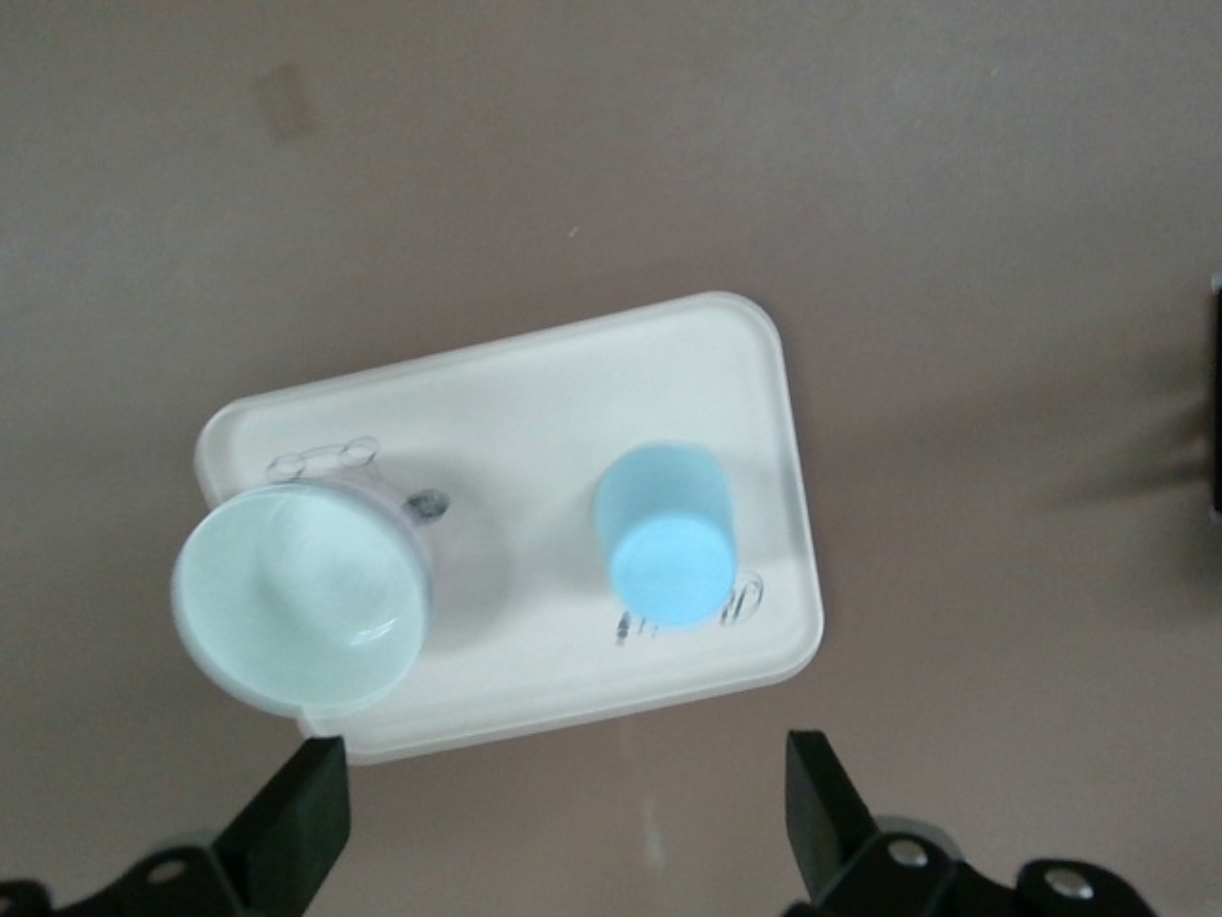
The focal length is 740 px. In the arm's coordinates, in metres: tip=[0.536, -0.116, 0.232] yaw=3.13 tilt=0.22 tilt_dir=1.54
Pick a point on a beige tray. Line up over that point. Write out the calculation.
Beige tray: at (497, 390)
Spot straight below the gripper: (597, 446)
Error right in the picture ~ -0.050 m
Error up in the picture ~ 0.031 m
Picture right, in the arm's axes = (cos(yaw), sin(yaw)) = (cos(3.13), sin(3.13)) = (-1.000, 0.012)
Picture up, in the arm's axes = (-sin(yaw), cos(yaw)) = (-0.012, -1.000)
Move = error right * picture right + error up * picture up = -0.050 * (-1.000, 0.012) + 0.031 * (-0.012, -1.000) = (0.050, -0.032) m
Goal = tip + move = (0.536, -0.116) + (0.050, -0.032) = (0.586, -0.148) m
Distance to move = sqrt(0.050**2 + (-0.032)**2) = 0.059 m
Lined up to begin with (within 0.02 m)? 0.059 >= 0.02, so no
